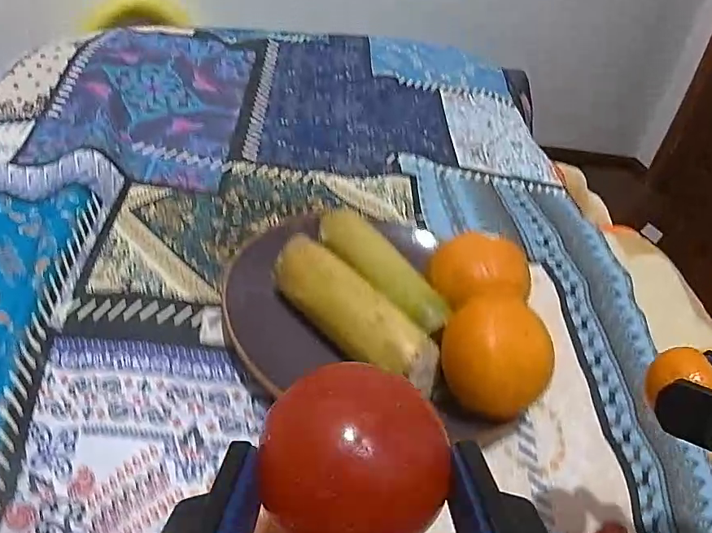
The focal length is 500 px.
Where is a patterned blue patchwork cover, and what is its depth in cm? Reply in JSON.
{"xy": [0, 369], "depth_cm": 21.2}
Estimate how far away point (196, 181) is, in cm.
37.7
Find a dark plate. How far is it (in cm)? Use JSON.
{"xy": [267, 332], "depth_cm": 26.9}
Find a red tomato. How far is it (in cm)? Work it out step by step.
Pixel: (353, 446)
Opposite edges: (259, 461), (449, 461)
Size in the image = 449 − 259 = 190 px
Actual size ≈ 4.4 cm
Depth = focal length × actual size / size in the image = 500 × 4.4 / 190 = 11.6 cm
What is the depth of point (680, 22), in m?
1.46
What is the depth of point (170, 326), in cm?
27.1
